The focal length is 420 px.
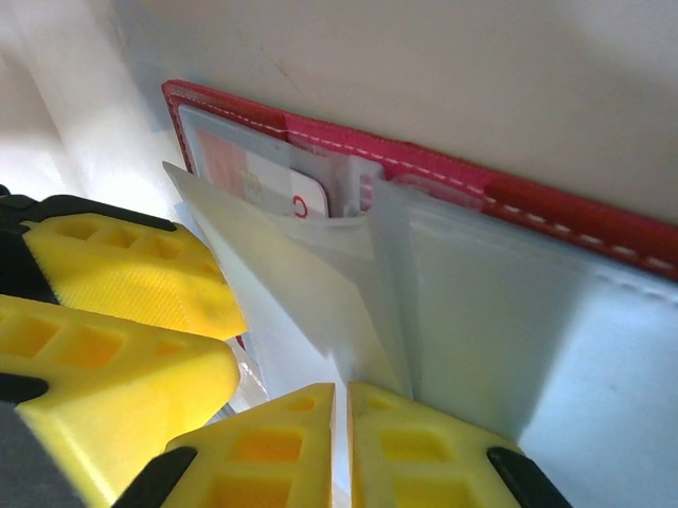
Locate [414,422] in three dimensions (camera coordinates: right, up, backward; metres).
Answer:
(0.013, -0.029, -0.071)

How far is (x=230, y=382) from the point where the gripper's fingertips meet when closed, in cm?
2.8

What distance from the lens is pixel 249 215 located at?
3.88 inches

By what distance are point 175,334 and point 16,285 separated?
6.1 cm

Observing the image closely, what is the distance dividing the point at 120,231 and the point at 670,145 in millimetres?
131

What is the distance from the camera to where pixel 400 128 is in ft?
0.197

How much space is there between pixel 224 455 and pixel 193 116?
8.8 cm

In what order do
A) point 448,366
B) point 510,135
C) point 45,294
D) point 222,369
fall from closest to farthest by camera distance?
point 510,135
point 448,366
point 222,369
point 45,294

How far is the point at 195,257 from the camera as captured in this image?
125 millimetres

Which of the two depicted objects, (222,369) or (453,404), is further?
(222,369)

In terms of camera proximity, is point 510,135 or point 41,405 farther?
point 41,405

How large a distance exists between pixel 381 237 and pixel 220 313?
7.1 cm

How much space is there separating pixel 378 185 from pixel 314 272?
3.0 centimetres

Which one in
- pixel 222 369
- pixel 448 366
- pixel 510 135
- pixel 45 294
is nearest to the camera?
pixel 510 135

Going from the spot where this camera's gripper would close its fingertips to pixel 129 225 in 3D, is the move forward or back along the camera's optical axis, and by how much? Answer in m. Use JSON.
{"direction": "forward", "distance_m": 0.034}

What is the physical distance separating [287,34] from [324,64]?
0.43 inches

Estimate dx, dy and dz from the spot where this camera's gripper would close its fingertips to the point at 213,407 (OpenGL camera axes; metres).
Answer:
(-0.031, -0.003, -0.004)

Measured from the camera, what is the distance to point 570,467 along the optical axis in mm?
61

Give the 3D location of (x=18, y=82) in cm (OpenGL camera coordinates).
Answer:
(-40.3, 21.8, -52.2)

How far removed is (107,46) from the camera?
0.567 ft

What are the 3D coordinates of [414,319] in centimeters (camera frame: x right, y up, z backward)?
(1.4, -1.1, -7.3)

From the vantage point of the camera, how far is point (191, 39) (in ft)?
0.343

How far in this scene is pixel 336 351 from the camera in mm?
98

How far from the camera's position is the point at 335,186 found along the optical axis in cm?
7.8

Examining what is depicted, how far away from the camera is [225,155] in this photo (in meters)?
0.108

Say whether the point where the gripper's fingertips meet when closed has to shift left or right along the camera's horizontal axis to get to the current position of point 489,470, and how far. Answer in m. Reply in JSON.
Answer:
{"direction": "right", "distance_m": 0.020}
